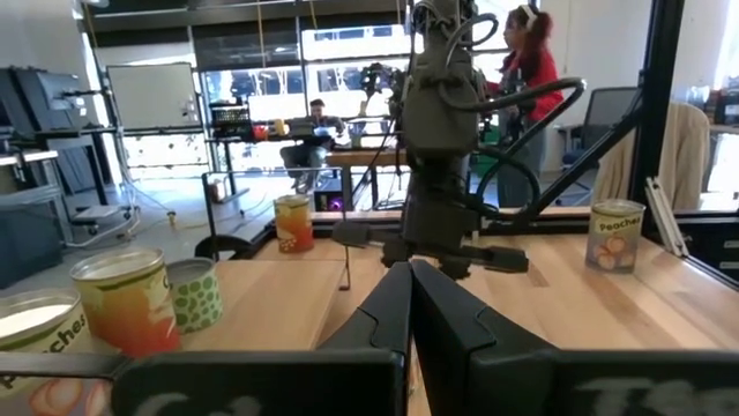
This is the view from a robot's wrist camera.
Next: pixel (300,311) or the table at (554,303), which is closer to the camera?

Pixel (300,311), it seems.

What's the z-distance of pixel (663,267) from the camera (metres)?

0.564 metres, roughly.

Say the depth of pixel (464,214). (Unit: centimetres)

Its depth is about 31.0 centimetres.

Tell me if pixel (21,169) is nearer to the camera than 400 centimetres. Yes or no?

yes

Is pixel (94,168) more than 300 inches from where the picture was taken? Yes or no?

no

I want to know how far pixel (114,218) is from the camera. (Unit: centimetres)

Around 344.6 centimetres.

